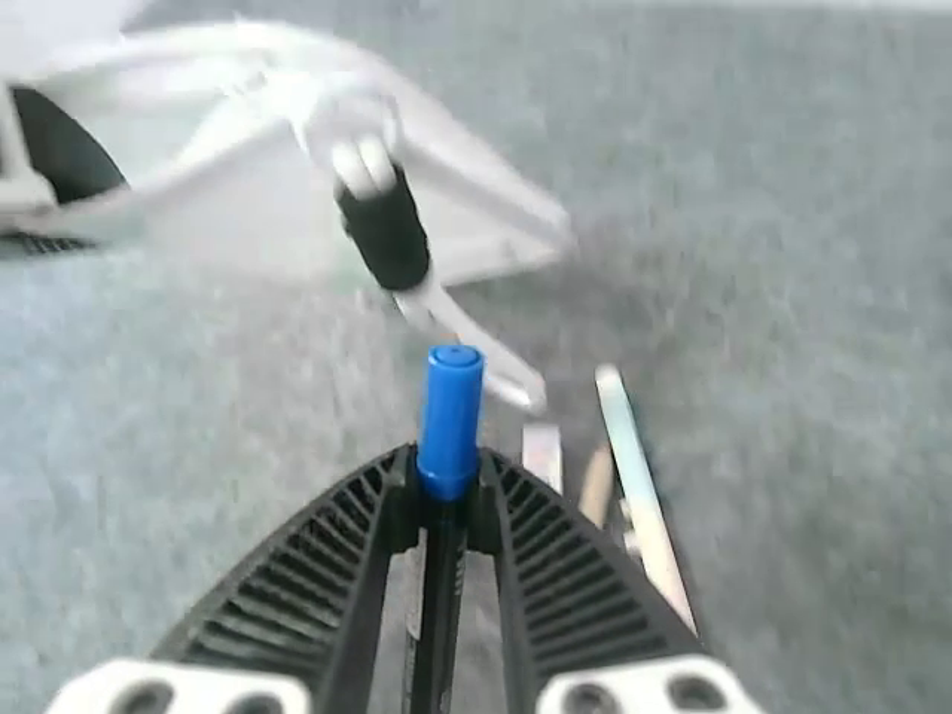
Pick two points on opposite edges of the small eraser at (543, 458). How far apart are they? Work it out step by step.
Actual size ~ 1.7 cm
Opposite edges: (522, 458), (561, 458)
Apparent size = 561 - 522 = 39 px
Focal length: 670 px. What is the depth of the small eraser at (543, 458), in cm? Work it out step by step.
Distance = focal length * actual size / apparent size = 670 * 1.7 / 39 = 29.2 cm
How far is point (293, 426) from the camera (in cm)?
35.9
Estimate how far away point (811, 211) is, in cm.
33.0
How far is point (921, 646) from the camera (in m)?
0.228
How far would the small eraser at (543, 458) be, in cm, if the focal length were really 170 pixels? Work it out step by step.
Distance = focal length * actual size / apparent size = 170 * 1.7 / 39 = 7.4 cm
